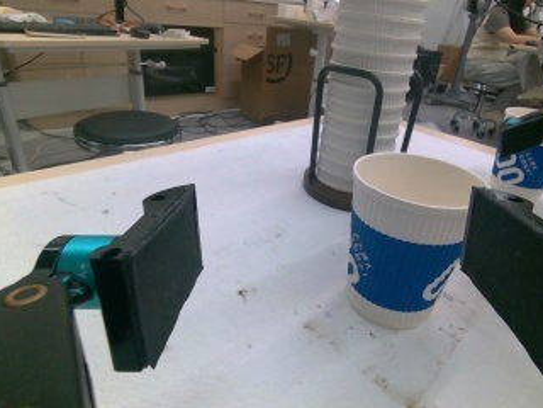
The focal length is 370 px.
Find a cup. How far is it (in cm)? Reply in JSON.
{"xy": [409, 237], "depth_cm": 19.0}
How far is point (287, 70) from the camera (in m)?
2.61
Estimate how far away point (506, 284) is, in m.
0.09
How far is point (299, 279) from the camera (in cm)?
26.2
